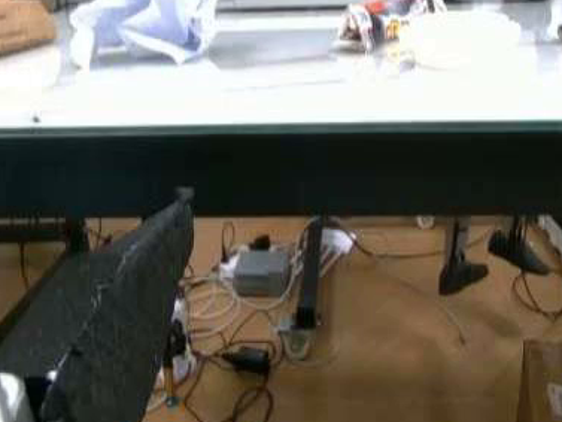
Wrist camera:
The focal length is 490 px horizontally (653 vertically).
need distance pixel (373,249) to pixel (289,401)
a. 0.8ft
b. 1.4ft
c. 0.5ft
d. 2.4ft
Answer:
d
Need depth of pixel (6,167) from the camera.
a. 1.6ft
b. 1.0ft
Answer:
b
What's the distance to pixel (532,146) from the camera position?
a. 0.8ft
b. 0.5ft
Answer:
a
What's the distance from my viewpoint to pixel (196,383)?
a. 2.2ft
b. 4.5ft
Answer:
b
